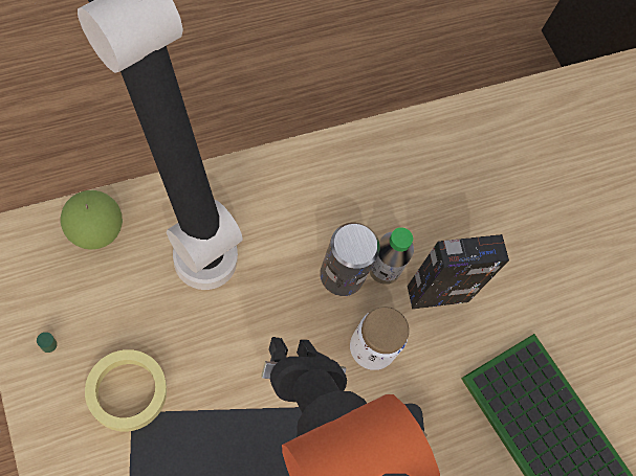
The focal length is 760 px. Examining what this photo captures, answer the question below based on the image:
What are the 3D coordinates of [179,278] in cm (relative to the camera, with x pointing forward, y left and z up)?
(108.4, 19.7, -5.8)

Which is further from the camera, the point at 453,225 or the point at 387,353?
the point at 453,225

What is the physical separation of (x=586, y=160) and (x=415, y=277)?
1.285 feet

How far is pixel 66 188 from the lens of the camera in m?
1.795

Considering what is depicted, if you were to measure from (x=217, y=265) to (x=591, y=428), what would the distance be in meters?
0.565

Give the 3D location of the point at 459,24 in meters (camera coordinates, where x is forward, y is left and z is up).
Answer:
(2.130, -0.395, 0.597)

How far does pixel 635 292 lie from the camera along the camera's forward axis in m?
1.163

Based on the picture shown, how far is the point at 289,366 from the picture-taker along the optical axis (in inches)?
30.66

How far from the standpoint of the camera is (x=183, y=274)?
1053 millimetres

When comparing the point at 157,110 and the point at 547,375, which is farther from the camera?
the point at 547,375

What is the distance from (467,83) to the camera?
205.5 cm

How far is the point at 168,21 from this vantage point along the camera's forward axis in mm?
732

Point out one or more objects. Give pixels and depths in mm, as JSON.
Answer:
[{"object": "bottle", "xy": [393, 255], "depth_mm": 1036}, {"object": "cylinder", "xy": [46, 342], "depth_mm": 1001}, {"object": "box", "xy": [457, 271], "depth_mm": 974}, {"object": "keyboard", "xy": [546, 423], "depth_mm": 1052}]

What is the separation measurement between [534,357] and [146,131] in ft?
2.053

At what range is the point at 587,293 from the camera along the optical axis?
3.782 feet

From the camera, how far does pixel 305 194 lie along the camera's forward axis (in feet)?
3.808

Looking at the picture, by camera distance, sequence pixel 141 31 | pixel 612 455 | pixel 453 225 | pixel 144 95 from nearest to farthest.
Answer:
pixel 141 31
pixel 144 95
pixel 612 455
pixel 453 225

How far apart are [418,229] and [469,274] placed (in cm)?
18.1
